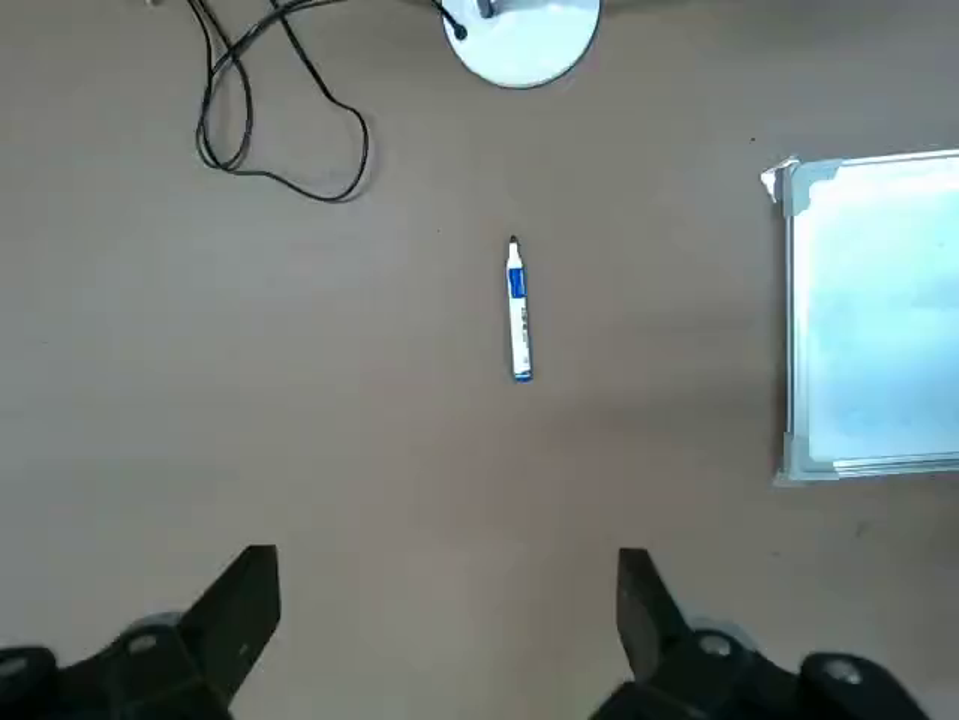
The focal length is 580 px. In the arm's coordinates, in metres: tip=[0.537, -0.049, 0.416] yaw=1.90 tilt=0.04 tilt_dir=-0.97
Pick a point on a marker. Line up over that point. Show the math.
Marker: at (514, 263)
Going straight down, the gripper lands at: (496, 362)
Gap right in the picture ≈ 0.018 m
Gap up in the picture ≈ 0.093 m
Picture right, in the arm's axes = (cos(yaw), sin(yaw)) = (cos(1.90), sin(1.90)) = (-0.323, 0.946)
Picture up, in the arm's axes = (-sin(yaw), cos(yaw)) = (-0.946, -0.323)
Move = gap right * picture right + gap up * picture up = 0.018 * (-0.323, 0.946) + 0.093 * (-0.946, -0.323) = (-0.094, -0.013) m
New position = tip + move = (0.537, -0.049) + (-0.094, -0.013) = (0.443, -0.062) m
Distance to move = sqrt((-0.094)^2 + (-0.013)^2) = 0.095 m
Lined up already (within 0.02 m)? 0.095 >= 0.02, so no
